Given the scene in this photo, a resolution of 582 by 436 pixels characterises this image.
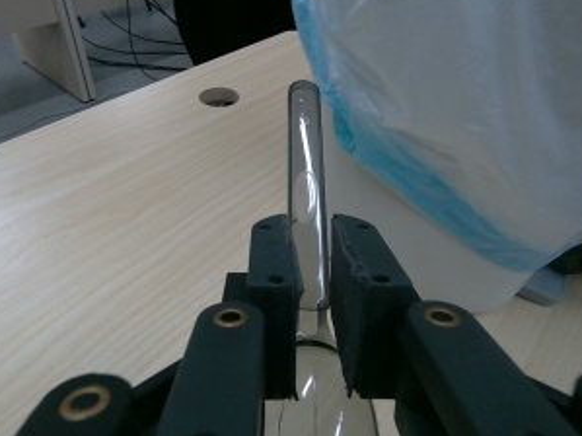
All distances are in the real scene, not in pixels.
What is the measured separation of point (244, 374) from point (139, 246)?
0.301 metres

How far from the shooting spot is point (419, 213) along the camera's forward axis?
0.260 m

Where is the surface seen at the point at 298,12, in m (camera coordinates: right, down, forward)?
(0.004, -0.109, 0.223)

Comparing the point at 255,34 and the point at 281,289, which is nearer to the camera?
the point at 281,289

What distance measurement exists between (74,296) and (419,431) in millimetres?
288

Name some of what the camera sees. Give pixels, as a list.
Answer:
- spoon (308, 181)

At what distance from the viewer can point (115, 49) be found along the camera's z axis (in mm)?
1993

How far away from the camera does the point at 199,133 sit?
454 millimetres

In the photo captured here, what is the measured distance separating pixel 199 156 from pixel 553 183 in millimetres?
311

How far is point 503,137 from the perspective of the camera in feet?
0.655

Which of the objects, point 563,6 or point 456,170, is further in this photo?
point 456,170

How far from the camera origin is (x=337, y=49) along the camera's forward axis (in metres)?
0.212

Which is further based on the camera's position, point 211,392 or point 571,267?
point 571,267

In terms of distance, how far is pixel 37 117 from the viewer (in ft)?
5.245

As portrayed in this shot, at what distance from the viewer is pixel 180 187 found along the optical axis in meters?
0.389

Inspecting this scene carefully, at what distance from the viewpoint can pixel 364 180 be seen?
267 millimetres

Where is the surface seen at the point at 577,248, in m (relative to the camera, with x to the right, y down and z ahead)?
(0.217, 0.023, 0.326)

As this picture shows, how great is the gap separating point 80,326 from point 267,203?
18.2 centimetres
